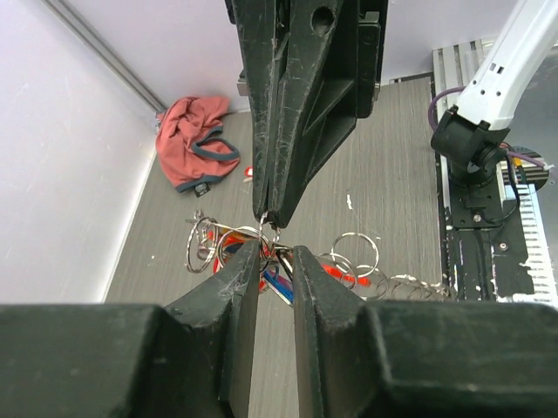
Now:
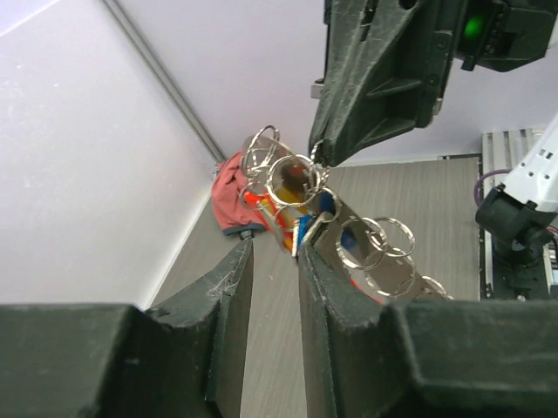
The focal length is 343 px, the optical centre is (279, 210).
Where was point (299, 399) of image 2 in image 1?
[277, 344]
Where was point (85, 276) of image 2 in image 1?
[32, 259]
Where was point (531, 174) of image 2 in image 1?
[483, 92]
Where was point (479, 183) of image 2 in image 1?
[432, 105]
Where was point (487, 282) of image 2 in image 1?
[445, 206]
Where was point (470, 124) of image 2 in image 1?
[420, 41]
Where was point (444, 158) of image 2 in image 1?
[396, 81]
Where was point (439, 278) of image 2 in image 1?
[400, 208]
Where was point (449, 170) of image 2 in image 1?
[402, 94]
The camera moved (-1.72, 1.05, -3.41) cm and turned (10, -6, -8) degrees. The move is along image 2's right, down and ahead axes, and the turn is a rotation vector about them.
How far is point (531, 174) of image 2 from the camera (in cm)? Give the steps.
Same point in image 1: (483, 92)
Lens distortion: small
Corrected for the turn = (483, 92) rotated by (-10, 6, 8) degrees = (537, 182)
Disparity in y = 182 - 174 = 8 px, too small to triangulate
Depth by eye ≈ 44.4 cm
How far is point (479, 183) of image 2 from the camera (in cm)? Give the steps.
Same point in image 1: (432, 105)
Lens distortion: small
Corrected for the turn = (432, 105) rotated by (-10, 6, 8) degrees = (481, 189)
Disparity in y = 189 - 183 = 6 px, too small to triangulate
Depth by eye ≈ 58.4 cm
